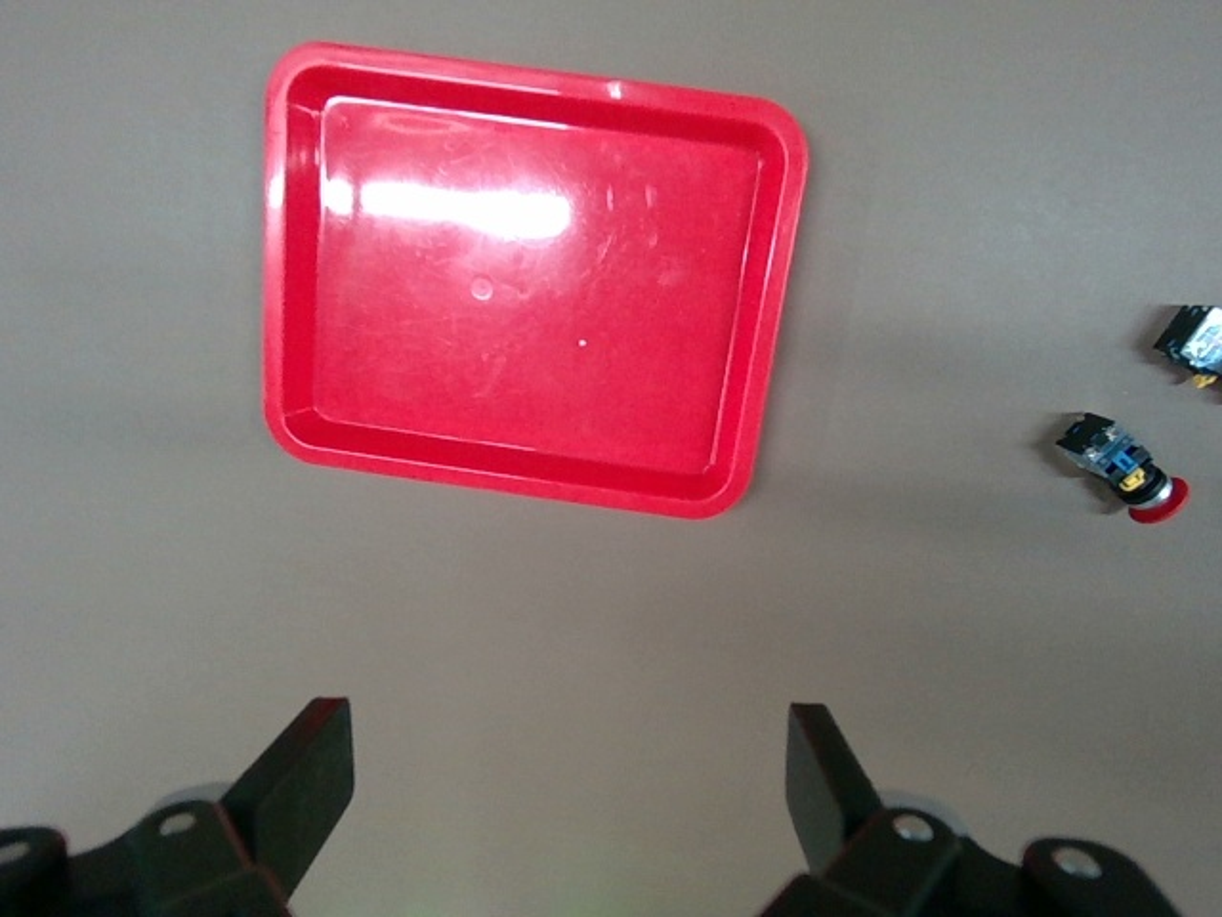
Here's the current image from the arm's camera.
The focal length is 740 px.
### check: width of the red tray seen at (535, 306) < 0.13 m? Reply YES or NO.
NO.

